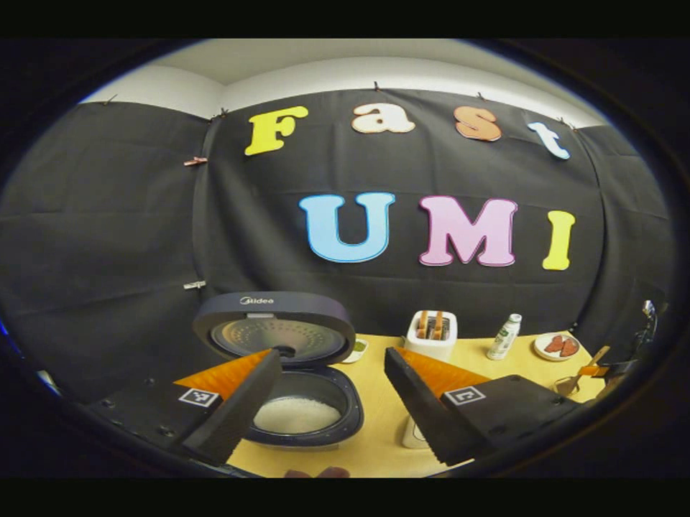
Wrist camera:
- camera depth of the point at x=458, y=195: 0.693 m
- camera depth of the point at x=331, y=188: 0.771 m
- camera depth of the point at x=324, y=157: 0.747 m
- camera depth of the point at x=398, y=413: 0.400 m
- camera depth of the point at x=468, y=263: 0.728 m
